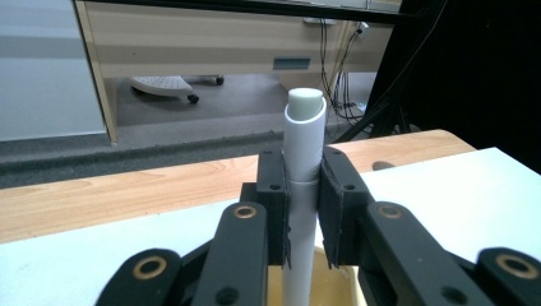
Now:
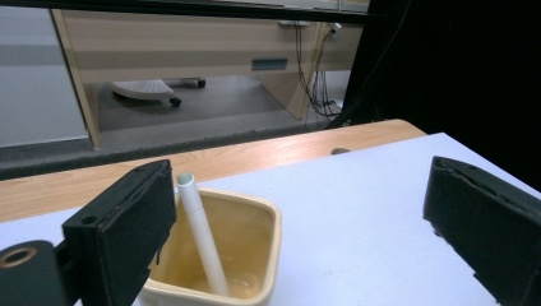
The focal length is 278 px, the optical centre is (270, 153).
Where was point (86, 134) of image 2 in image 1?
[103, 129]
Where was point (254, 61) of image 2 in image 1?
[276, 60]
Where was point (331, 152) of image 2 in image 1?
[371, 165]
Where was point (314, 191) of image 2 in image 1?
hidden
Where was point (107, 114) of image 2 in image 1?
[125, 109]
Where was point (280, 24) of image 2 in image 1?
[304, 22]
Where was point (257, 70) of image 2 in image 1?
[278, 69]
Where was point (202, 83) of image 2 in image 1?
[220, 80]
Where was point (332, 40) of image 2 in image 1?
[358, 40]
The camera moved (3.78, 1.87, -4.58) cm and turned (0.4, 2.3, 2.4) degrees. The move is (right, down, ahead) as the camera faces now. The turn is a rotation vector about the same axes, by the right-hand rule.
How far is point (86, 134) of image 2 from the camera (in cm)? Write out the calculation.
Same point in image 1: (103, 129)
Lens distortion: small
Without the rotation = (103, 129) rotated by (-0.4, -2.3, -2.4) degrees = (87, 138)
Disparity in y = 138 - 134 = 4 px, too small to triangulate
Estimated depth ~ 126.1 cm
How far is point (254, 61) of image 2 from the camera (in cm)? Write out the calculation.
Same point in image 1: (276, 60)
Lens distortion: small
Without the rotation = (276, 60) rotated by (-0.4, -2.3, -2.4) degrees = (261, 62)
Disparity in x = 261 - 254 = 7 px, too small to triangulate
Estimated depth ~ 145.4 cm
